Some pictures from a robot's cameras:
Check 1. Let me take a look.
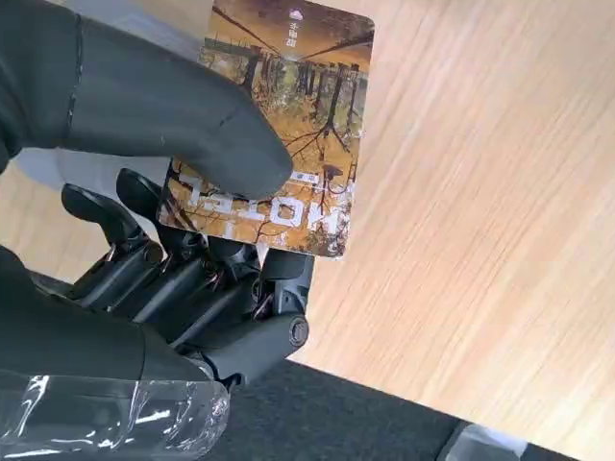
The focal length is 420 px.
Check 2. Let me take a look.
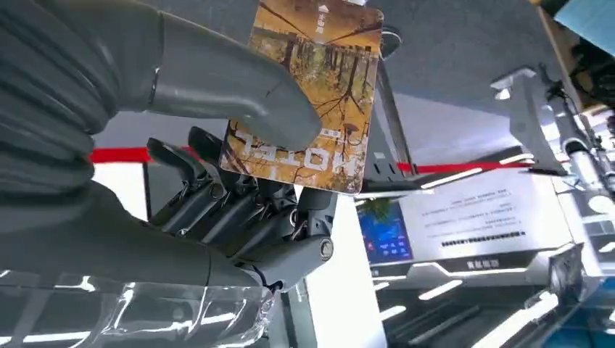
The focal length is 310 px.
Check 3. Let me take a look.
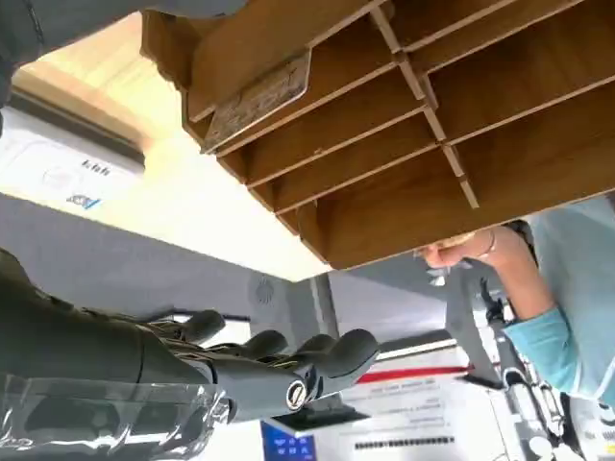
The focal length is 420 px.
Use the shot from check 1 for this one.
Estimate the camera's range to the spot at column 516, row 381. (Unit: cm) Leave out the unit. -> 30.3
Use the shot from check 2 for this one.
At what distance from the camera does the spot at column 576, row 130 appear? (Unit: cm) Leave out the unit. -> 144.2
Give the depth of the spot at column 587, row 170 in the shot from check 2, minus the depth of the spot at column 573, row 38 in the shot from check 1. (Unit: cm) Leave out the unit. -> 118.1
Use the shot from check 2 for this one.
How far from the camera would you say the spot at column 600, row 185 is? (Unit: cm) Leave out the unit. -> 138.2
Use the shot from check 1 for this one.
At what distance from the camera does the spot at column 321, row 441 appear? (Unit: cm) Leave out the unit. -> 100.8
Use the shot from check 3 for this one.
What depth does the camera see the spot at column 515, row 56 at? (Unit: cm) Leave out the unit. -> 20.1
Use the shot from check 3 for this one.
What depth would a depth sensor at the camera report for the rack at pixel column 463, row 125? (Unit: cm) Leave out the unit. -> 20.2
